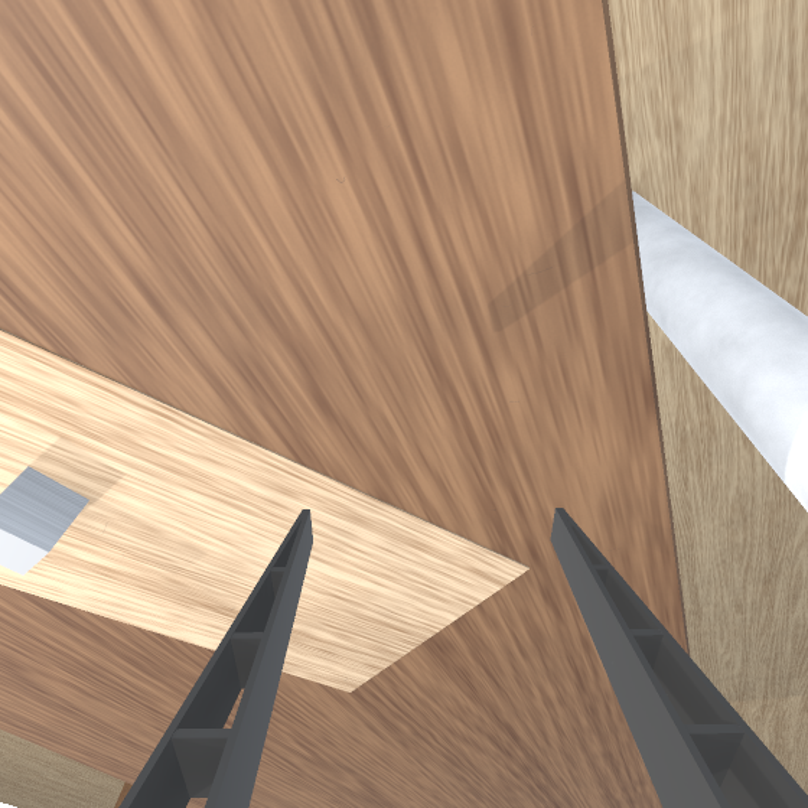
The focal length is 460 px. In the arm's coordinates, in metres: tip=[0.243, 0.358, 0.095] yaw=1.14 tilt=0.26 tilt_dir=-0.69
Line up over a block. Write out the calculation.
Block: pixel (33, 518)
Where the gripper would land: (434, 410)
Offset right in the picture ≈ -0.193 m
Offset up in the picture ≈ -0.058 m
Picture right, in the arm's axes = (cos(yaw), sin(yaw)) = (cos(1.14), sin(1.14)) = (0.418, 0.909)
Picture up, in the arm's axes = (-sin(yaw), cos(yaw)) = (-0.909, 0.418)
Move = offset right × picture right + offset up × picture up = -0.193 × (0.418, 0.909) + (-0.058) × (-0.909, 0.418) = (-0.028, -0.200) m
Target = tip + move = (0.243, 0.358) + (-0.028, -0.200) = (0.215, 0.158) m
Length of the move = √((-0.028)² + (-0.200)²) = 0.202 m
Lined up to begin with (within 0.02 m)? 0.202 ≥ 0.02, so no
